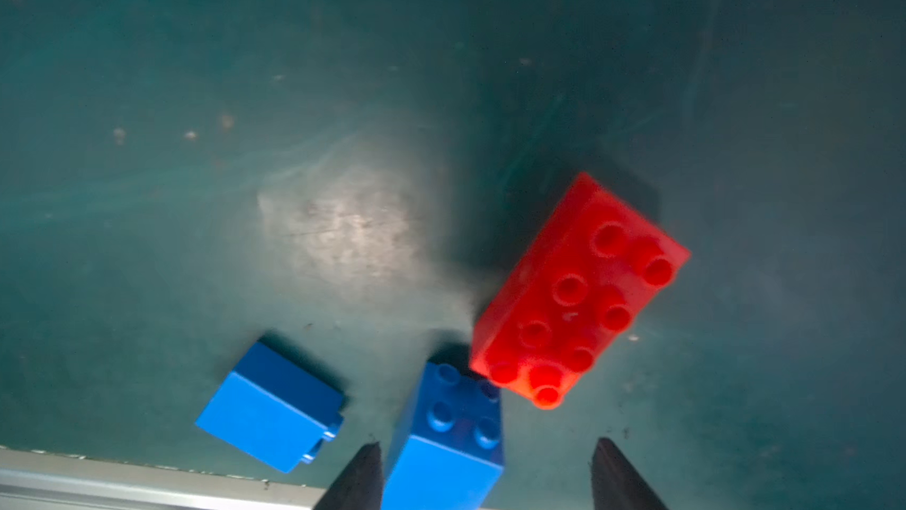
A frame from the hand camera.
The horizontal and vertical correction to target the red oblong lego near (x=601, y=259) is 0.036 meters to the right and 0.044 meters up.
